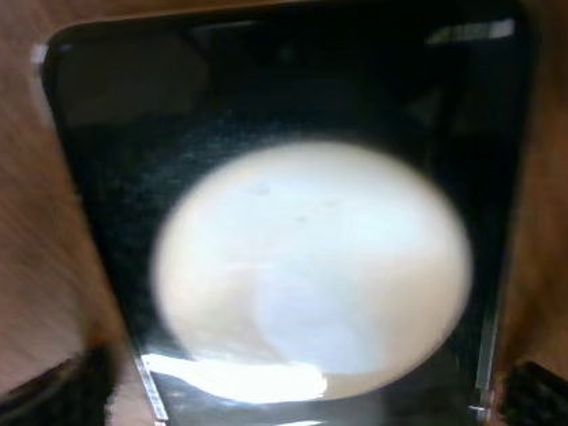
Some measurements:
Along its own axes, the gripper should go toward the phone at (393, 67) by 14 mm to the right and 63 mm up.
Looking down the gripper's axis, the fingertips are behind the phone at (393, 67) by 6 mm.
